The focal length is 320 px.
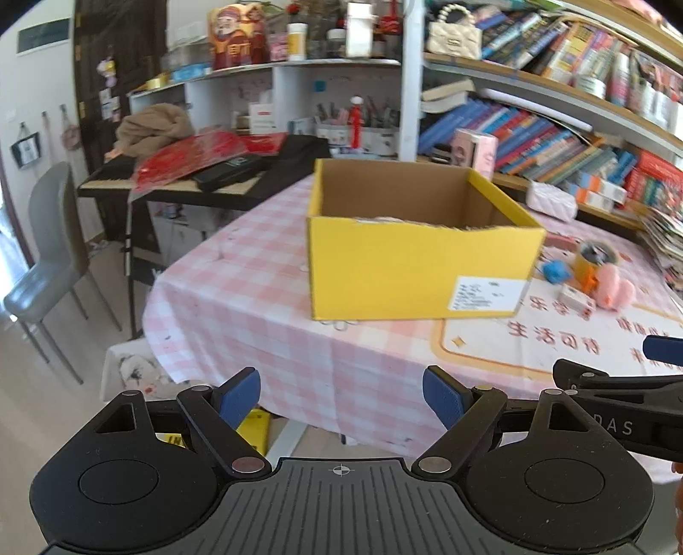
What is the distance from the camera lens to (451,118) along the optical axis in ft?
2.288

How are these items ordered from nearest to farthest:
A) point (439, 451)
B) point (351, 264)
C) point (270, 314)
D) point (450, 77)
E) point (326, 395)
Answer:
point (439, 451)
point (351, 264)
point (270, 314)
point (326, 395)
point (450, 77)

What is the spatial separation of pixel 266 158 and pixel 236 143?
147 millimetres

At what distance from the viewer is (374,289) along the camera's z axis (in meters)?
0.303

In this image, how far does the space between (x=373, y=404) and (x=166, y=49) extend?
168.0 centimetres

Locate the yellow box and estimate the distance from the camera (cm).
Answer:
(410, 273), 29.3 cm

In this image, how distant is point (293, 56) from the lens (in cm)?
71.1

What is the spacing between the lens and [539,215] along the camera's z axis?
605 millimetres

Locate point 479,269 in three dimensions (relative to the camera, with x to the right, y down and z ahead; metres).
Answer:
(0.133, -0.025, 0.293)

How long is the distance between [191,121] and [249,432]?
109.7cm

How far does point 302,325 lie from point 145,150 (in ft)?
3.122

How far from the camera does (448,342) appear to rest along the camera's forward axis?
1.005 feet

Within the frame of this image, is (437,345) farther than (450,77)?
No

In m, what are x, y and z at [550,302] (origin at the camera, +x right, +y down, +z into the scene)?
(0.275, 0.010, 0.361)

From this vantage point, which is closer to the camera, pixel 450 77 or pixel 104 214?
pixel 450 77

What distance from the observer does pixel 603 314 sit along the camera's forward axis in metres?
0.341

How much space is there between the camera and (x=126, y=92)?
1.199 m

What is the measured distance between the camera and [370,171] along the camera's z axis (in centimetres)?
43.3
